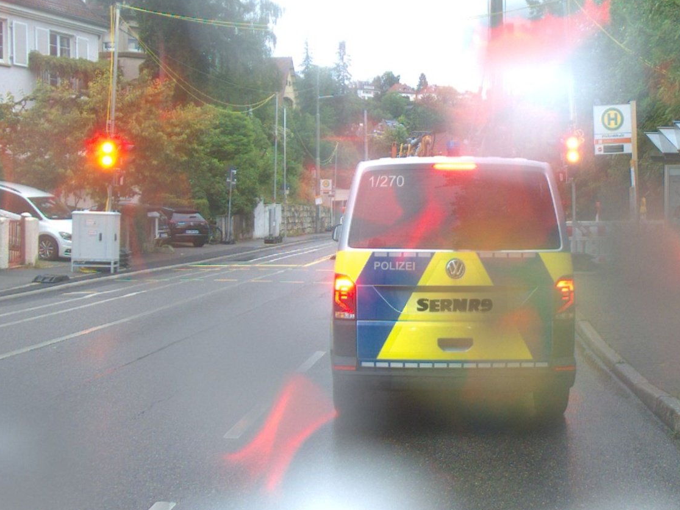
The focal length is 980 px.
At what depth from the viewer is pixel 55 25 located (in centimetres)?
3966

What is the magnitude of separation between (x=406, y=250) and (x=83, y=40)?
37.1 metres

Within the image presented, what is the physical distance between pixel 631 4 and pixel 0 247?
20.9m

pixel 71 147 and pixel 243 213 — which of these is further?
pixel 243 213

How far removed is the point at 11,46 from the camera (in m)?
37.6

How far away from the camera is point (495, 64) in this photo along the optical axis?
5731cm

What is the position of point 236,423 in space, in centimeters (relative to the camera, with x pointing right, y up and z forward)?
(-75, -118, 738)

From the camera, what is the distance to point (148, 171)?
94.7 ft

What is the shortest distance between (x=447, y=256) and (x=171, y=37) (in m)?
48.0

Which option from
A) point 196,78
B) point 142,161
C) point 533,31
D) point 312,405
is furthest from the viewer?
point 533,31

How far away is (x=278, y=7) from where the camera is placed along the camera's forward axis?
6415 centimetres

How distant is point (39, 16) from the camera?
127 ft

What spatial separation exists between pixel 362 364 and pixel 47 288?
43.7 ft

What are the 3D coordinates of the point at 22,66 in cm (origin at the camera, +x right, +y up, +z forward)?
(-1186, 678, 3805)

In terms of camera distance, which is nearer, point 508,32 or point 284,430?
point 284,430

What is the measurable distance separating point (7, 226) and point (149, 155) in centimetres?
674

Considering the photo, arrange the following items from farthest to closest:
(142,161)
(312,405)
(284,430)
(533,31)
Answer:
(533,31)
(142,161)
(312,405)
(284,430)

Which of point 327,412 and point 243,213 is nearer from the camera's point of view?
point 327,412

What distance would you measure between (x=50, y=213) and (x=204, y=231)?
988cm

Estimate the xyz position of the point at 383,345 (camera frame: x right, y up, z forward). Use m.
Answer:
(0.32, -0.62, 7.06)

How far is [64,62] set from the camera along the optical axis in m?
38.4

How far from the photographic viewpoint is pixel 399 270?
277 inches

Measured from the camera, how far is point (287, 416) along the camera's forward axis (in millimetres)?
7461
